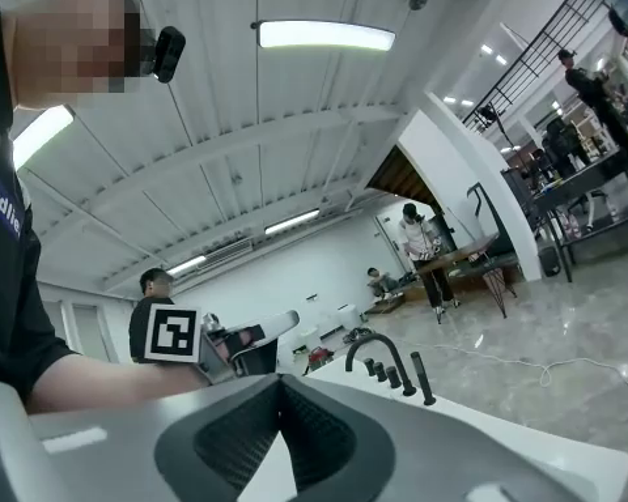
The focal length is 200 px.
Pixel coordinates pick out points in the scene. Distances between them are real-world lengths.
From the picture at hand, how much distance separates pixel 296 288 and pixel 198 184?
316.0 centimetres

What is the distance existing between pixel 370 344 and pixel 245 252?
319.3 cm

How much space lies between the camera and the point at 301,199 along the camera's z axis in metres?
3.764

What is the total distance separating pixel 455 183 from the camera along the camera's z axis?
2850 millimetres

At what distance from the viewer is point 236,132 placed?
1862 mm

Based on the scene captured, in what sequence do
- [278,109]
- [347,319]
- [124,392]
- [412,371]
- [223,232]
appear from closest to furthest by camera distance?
[124,392] < [412,371] < [278,109] < [223,232] < [347,319]

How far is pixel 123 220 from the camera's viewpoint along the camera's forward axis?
185.2cm

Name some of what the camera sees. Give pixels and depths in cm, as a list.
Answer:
- faucet [401, 371]: 65.4 cm

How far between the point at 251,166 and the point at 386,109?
6.896 ft

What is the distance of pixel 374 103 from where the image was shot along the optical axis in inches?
97.93

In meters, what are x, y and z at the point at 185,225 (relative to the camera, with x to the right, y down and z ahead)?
(-2.040, -0.457, 2.769)

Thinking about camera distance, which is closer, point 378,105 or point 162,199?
point 162,199

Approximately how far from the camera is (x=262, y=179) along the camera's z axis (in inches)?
113.39

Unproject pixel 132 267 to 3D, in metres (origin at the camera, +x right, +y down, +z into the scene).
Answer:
(-3.237, 0.209, 2.678)

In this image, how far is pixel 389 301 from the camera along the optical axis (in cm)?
440.3

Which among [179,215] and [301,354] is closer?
[179,215]

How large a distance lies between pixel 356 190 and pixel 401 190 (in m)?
1.156

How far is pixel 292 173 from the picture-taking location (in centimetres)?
312.3
